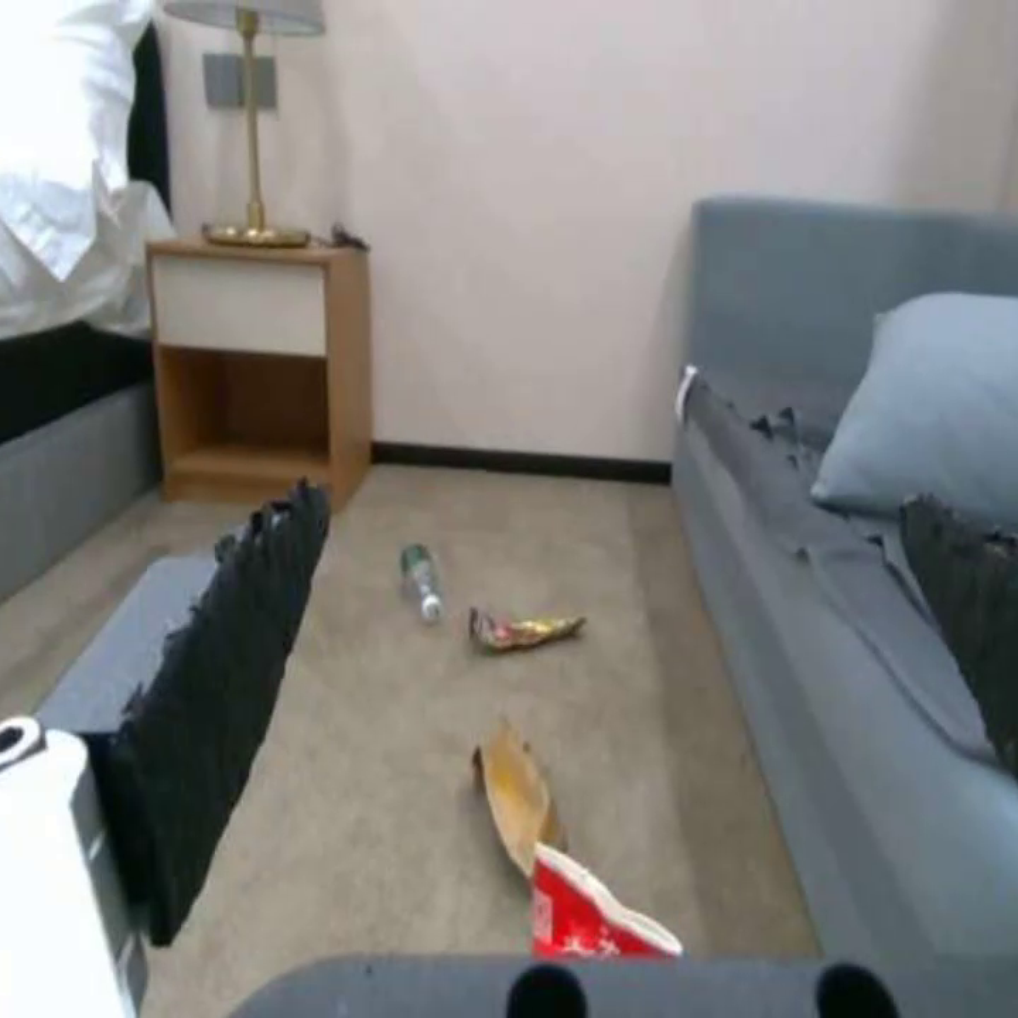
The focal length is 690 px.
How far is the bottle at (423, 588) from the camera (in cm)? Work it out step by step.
True span: about 14.1 cm
Edge pixels: (412, 544), (432, 622)
Span in pixels = sqrt((432 - 412)^2 + (622 - 544)^2) = 81 px
Depth = focal length * true span / span in pixels = 690 * 14.1 / 81 = 120.1 cm
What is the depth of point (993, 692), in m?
0.100
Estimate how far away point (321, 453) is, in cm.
171.5
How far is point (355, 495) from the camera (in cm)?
169.5
